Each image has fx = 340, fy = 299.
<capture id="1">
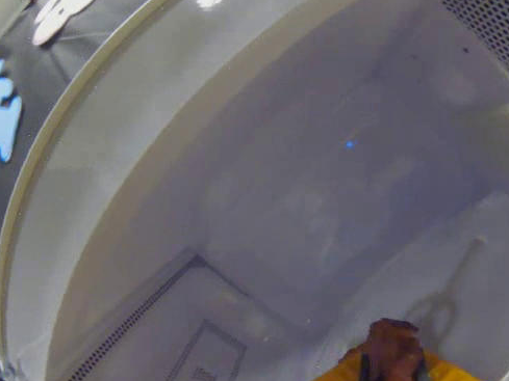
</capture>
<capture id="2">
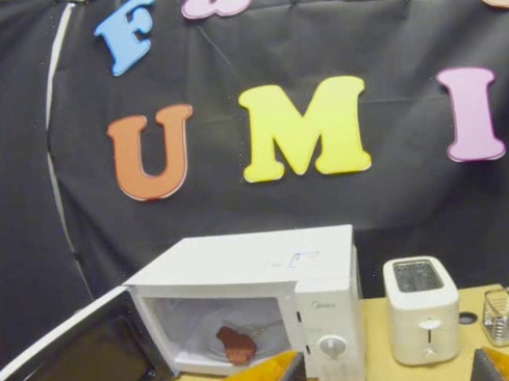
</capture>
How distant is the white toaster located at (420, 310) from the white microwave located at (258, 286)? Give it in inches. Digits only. 10.5
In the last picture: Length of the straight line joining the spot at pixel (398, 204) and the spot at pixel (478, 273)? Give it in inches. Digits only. 13.7
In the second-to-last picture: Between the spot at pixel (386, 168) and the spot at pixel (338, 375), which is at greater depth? spot at pixel (386, 168)
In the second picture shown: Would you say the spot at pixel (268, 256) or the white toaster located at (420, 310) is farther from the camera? spot at pixel (268, 256)
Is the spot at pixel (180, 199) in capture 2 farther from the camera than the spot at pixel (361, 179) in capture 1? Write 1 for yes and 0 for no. 1
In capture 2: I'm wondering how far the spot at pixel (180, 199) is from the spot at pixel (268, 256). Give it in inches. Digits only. 20.8
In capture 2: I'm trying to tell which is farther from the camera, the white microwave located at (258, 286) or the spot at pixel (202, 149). spot at pixel (202, 149)
